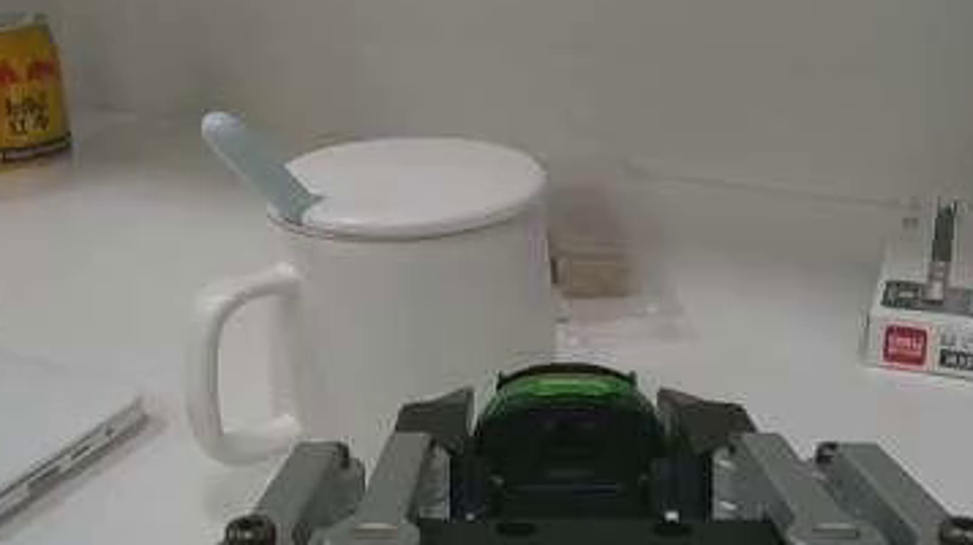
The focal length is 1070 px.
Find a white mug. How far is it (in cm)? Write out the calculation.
Pixel: (410, 290)
Opposite edges: (198, 311), (548, 280)
Span in pixels = √((548 - 198)² + (311 - 280)²) = 351 px
True span ≈ 10.1 cm
Distance from the camera = focal length × true span / span in pixels = 1070 × 10.1 / 351 = 30.8 cm
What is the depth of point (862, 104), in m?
0.56
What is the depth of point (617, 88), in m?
0.62
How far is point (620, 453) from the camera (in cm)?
18.1
